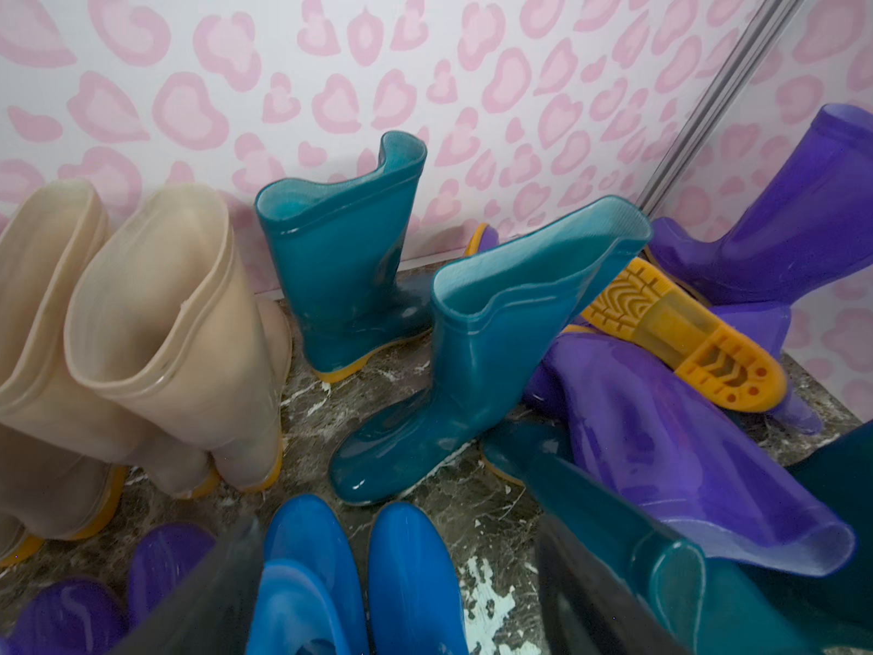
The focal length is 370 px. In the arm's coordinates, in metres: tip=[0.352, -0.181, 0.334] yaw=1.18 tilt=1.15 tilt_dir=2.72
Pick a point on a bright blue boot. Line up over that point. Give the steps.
Bright blue boot: at (413, 583)
Where the gripper would land: (370, 609)
Error right in the picture ≈ 0.038 m
Error up in the picture ≈ 0.017 m
Picture right, in the arm's axes = (cos(yaw), sin(yaw)) = (cos(1.18), sin(1.18)) = (0.381, 0.925)
Picture up, in the arm's axes = (-sin(yaw), cos(yaw)) = (-0.925, 0.381)
Move = error right × picture right + error up × picture up = 0.038 × (0.381, 0.925) + 0.017 × (-0.925, 0.381) = (-0.001, 0.042) m
Goal = tip + move = (0.352, -0.181) + (-0.001, 0.042) = (0.351, -0.139) m
Length of the move = √((-0.001)² + 0.042²) = 0.042 m
Already lined up (within 0.02 m)? 0.042 ≥ 0.02, so no
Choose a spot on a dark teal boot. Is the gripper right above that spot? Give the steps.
Dark teal boot: at (508, 296)
Where the gripper would land: (370, 609)
Error right in the picture ≈ 0.070 m
Error up in the picture ≈ 0.128 m
Picture right, in the arm's axes = (cos(yaw), sin(yaw)) = (cos(1.18), sin(1.18)) = (0.381, 0.925)
Picture up, in the arm's axes = (-sin(yaw), cos(yaw)) = (-0.925, 0.381)
Move = error right × picture right + error up × picture up = 0.070 × (0.381, 0.925) + 0.128 × (-0.925, 0.381) = (-0.092, 0.114) m
Goal = tip + move = (0.352, -0.181) + (-0.092, 0.114) = (0.260, -0.067) m
Length of the move = √((-0.092)² + 0.114²) = 0.146 m
Lined up (within 0.02 m)? 0.146 ≥ 0.02, so no
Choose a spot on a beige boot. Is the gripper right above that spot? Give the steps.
Beige boot: at (2, 376)
Where the gripper would land: (370, 609)
Error right in the picture ≈ -0.200 m
Error up in the picture ≈ 0.081 m
Picture right, in the arm's axes = (cos(yaw), sin(yaw)) = (cos(1.18), sin(1.18)) = (0.381, 0.925)
Picture up, in the arm's axes = (-sin(yaw), cos(yaw)) = (-0.925, 0.381)
Move = error right × picture right + error up × picture up = -0.200 × (0.381, 0.925) + 0.081 × (-0.925, 0.381) = (-0.151, -0.154) m
Goal = tip + move = (0.352, -0.181) + (-0.151, -0.154) = (0.201, -0.335) m
Length of the move = √((-0.151)² + (-0.154)²) = 0.216 m
Lined up (within 0.02 m)? 0.216 ≥ 0.02, so no
